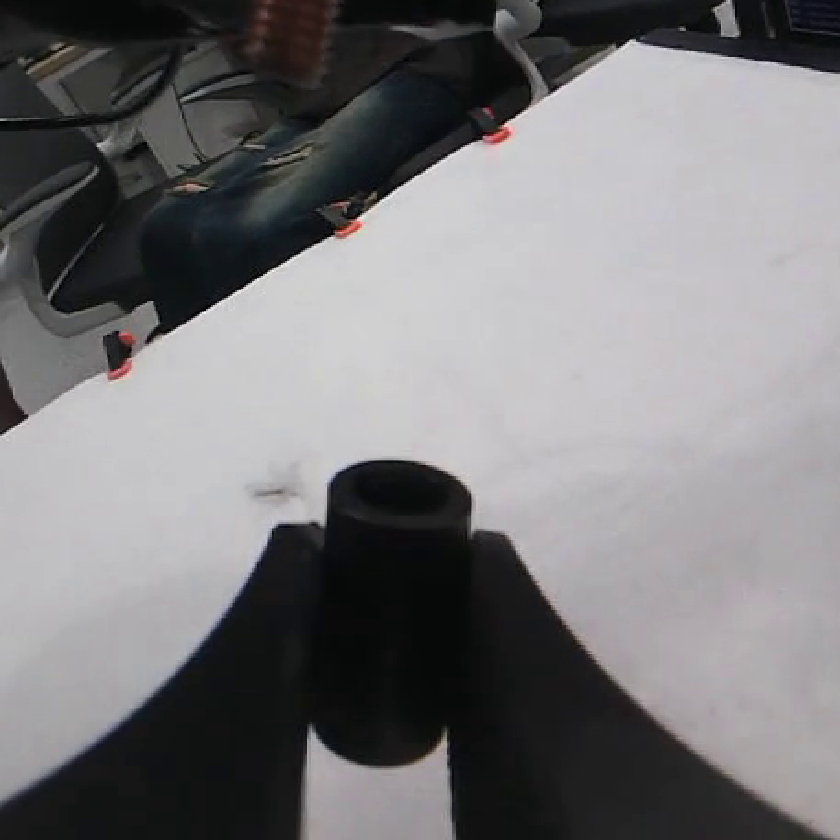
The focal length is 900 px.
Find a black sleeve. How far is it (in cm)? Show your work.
Position in the image: (396, 567)
Endpoints: (374, 765), (408, 462)
Size in pixels = sqrt((408 - 374)**2 + (765 - 462)**2) = 305 px
True size ~ 3.5 cm
Distance from the camera = focal length * true size / size in pixels = 900 * 3.5 / 305 = 10.3 cm
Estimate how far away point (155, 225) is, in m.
1.36
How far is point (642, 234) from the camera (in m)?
0.48
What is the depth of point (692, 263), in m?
0.44
